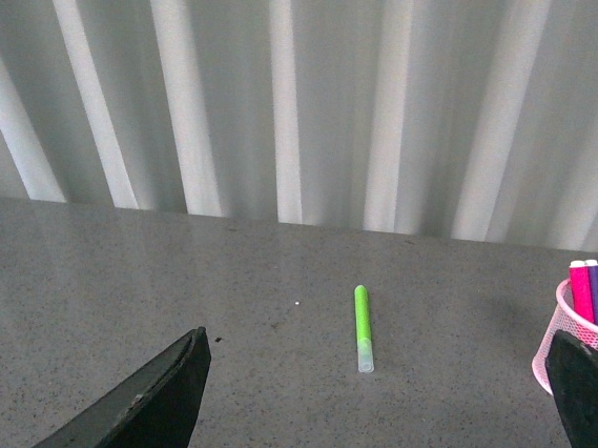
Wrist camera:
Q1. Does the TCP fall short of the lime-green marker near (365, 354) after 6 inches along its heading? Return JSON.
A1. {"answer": true}

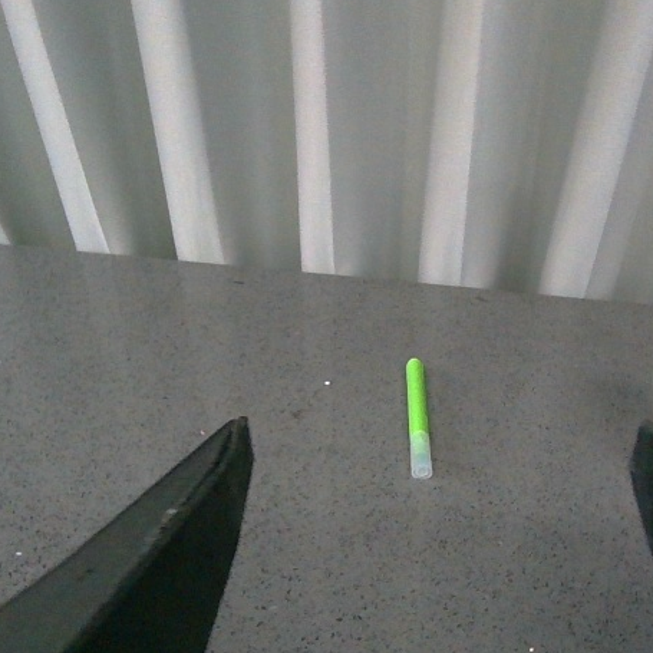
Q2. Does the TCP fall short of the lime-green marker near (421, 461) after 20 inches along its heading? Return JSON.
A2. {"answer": false}

